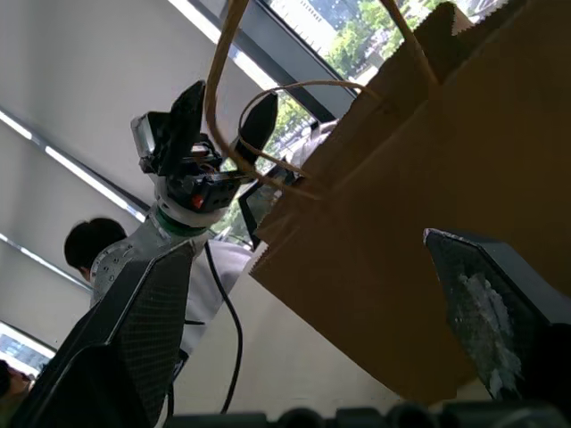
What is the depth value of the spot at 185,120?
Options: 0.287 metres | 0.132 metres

0.287 metres

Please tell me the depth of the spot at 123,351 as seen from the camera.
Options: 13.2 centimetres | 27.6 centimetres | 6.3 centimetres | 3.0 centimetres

6.3 centimetres

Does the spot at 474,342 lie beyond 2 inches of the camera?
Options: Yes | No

Yes

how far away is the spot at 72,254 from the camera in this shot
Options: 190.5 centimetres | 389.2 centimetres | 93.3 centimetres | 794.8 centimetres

93.3 centimetres

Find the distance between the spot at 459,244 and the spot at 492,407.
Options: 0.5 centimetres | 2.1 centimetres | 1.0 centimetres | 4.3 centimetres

4.3 centimetres

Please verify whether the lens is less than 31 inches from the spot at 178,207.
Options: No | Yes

Yes

